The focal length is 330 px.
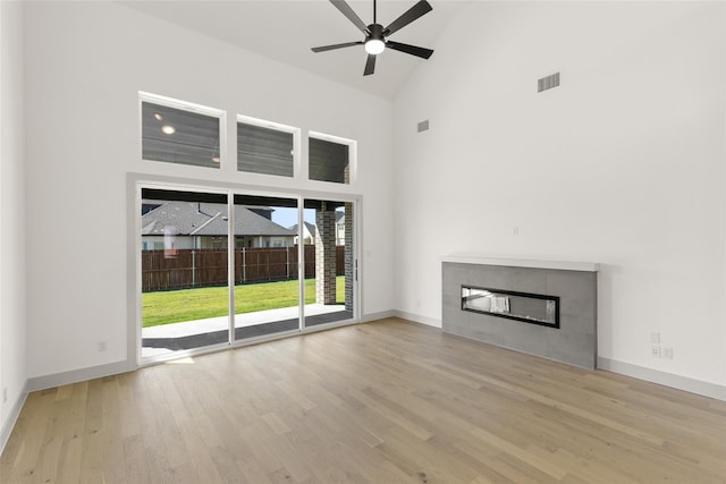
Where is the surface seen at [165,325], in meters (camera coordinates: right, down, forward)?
(-2.85, 1.21, 4.77)

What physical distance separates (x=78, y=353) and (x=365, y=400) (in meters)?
3.23

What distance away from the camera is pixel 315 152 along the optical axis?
584cm

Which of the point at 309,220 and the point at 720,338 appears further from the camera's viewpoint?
the point at 309,220

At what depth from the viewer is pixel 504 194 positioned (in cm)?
493

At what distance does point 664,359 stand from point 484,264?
2187 mm

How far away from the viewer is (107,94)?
12.6ft

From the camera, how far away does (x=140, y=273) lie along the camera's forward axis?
4102 mm

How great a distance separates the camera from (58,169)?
141 inches

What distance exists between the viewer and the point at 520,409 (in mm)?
2967

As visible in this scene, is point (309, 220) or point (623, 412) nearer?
point (623, 412)

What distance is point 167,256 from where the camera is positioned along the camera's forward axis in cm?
439

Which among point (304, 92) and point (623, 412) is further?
point (304, 92)

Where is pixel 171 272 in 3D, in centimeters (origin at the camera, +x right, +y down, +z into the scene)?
(-255, 41, 442)

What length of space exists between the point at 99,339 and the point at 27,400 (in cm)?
75

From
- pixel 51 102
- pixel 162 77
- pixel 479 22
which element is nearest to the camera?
pixel 51 102

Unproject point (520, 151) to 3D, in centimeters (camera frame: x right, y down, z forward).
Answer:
(225, -130, 474)

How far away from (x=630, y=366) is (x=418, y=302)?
10.5 feet

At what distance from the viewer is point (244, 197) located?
16.3 feet

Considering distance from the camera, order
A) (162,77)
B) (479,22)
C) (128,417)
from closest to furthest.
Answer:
(128,417)
(162,77)
(479,22)

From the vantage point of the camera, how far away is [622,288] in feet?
12.4

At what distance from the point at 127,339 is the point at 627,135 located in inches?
246

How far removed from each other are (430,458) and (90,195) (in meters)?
4.34
